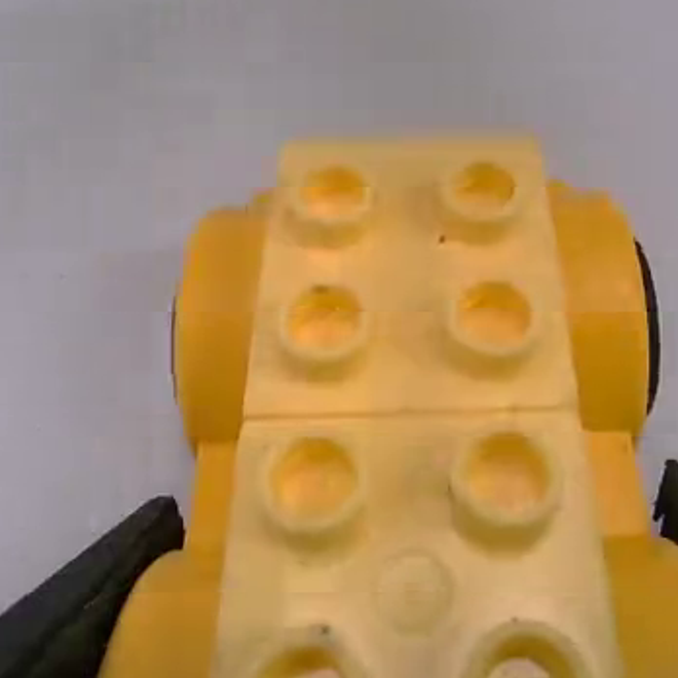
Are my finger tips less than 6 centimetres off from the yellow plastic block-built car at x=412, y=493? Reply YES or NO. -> YES
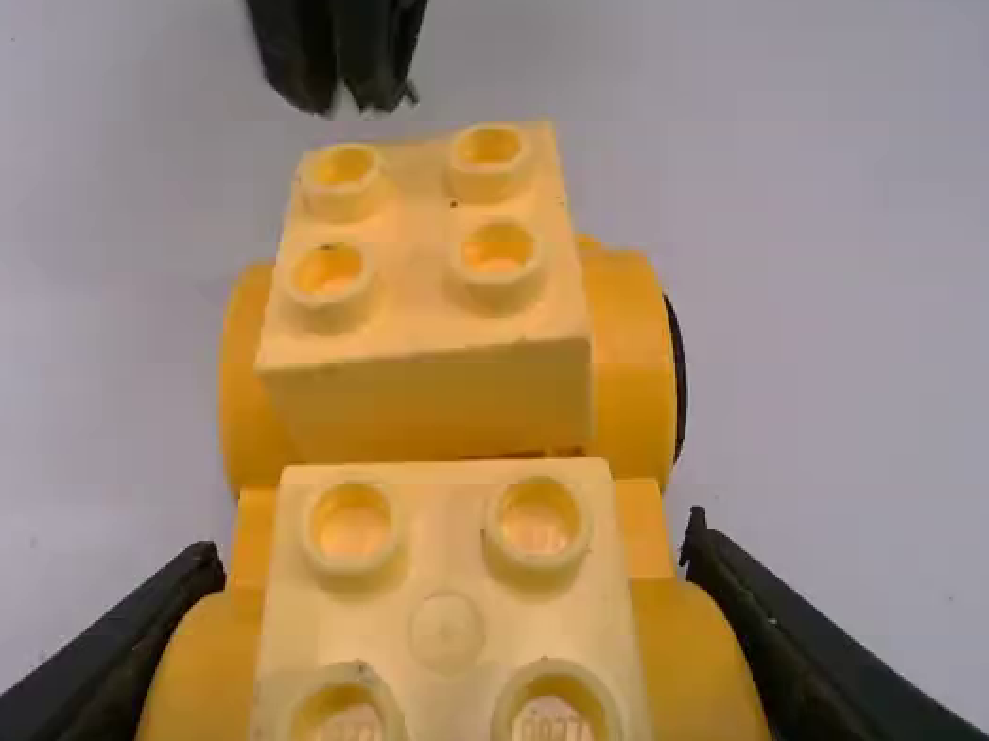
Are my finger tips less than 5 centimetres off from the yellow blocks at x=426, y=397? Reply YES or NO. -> YES
